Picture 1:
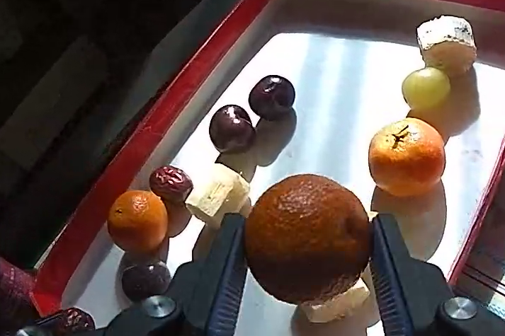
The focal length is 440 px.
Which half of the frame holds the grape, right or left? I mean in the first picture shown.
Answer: right
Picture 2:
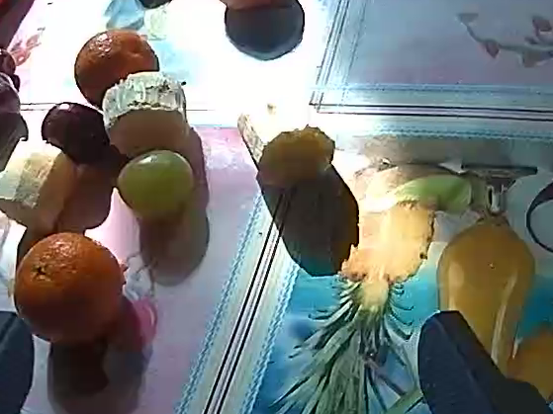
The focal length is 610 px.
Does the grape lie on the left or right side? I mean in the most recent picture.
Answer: left
